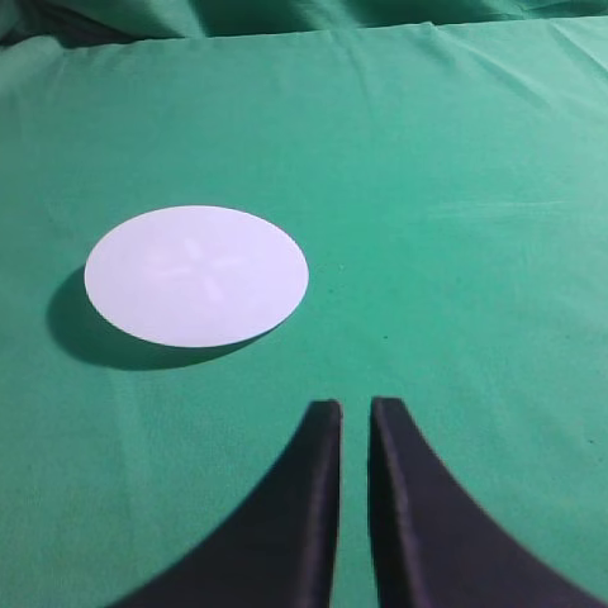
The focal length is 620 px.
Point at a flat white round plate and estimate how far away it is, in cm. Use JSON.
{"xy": [195, 275], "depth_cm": 34.0}
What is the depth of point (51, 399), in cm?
28.3
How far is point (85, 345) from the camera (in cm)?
30.9
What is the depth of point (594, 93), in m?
0.537
